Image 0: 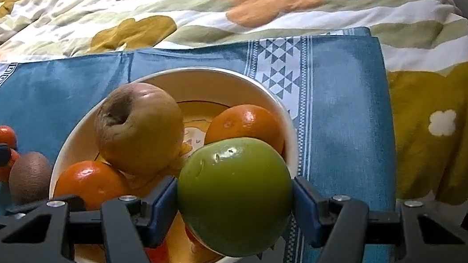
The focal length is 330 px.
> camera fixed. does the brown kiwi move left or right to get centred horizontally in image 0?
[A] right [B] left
[A] right
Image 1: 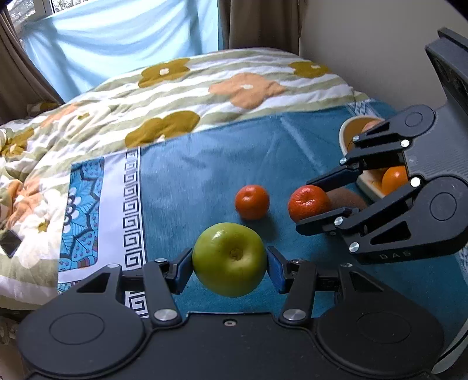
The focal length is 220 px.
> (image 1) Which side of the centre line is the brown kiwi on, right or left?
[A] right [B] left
[A] right
